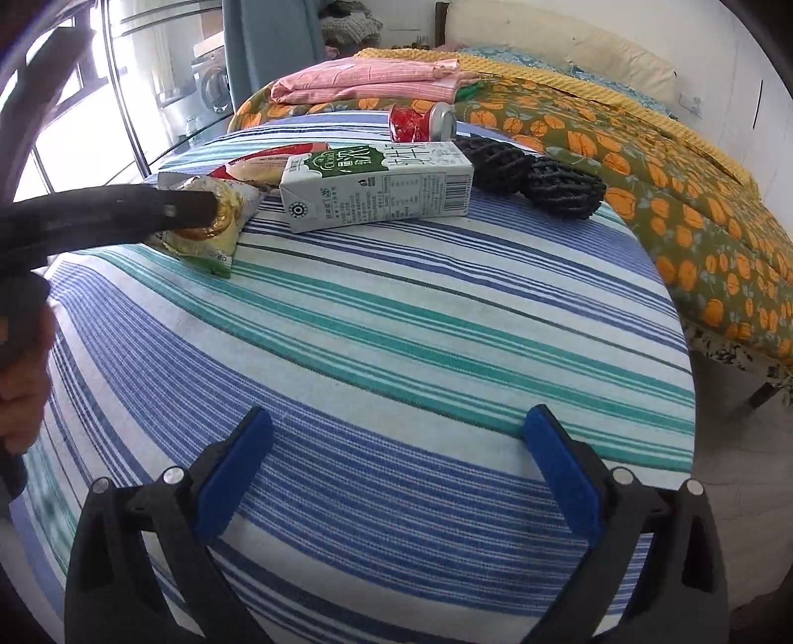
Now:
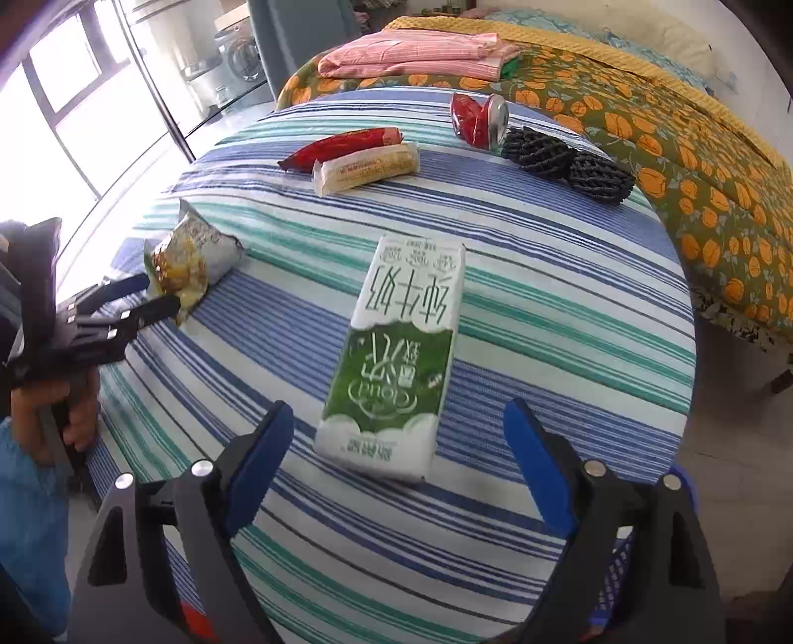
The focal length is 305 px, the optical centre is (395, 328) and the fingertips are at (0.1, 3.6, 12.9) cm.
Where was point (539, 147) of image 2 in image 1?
[489, 154]
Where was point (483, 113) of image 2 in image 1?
[423, 121]
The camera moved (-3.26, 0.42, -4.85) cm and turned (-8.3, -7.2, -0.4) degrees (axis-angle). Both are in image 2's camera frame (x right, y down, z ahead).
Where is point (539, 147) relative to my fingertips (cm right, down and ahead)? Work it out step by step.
Same point in image 1: (489, 154)
Lens distortion: too large to triangulate
Estimated depth ≈ 20.7 cm
Right of the camera ≈ 12.4 cm
Down from the camera ≈ -15.5 cm
From the fingertips = (right, down, depth) − fingertips = (12.4, -15.5, 20.7) − (0.1, 3.6, 12.9) = (12.3, -19.1, 7.8) cm
Would the fingertips close on that exact spot? no
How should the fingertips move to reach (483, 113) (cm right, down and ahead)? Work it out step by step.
Same point in image 1: (423, 121)
Lens distortion: too large to triangulate
Estimated depth ≈ 21.9 cm
Right of the camera ≈ 8.0 cm
Down from the camera ≈ -19.6 cm
From the fingertips = (right, down, depth) − fingertips = (8.0, -19.6, 21.9) − (0.1, 3.6, 12.9) = (7.9, -23.2, 9.0) cm
Would the fingertips close on that exact spot? no
